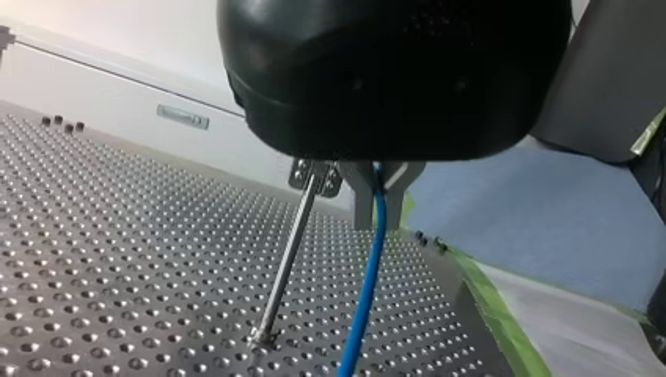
Q: is the thin post at (286, 266) more distant from the lens than the surface at (16, 349)
A: yes
Q: How far apart, point to point, are the thin post at (286, 266) and the surface at (242, 197) (millimetres)? Roughly is fine.
A: 315 mm
Q: Which is further into the scene, the surface at (204, 139) or the surface at (242, 343)?
A: the surface at (204, 139)
Q: Depth reading at the surface at (417, 259) (millimetres)? Roughly is fine.
A: 584 mm
Q: What's the length of the vector from the surface at (44, 228) to the surface at (242, 343) (millimetres)? Roughly is fine.
A: 180 mm
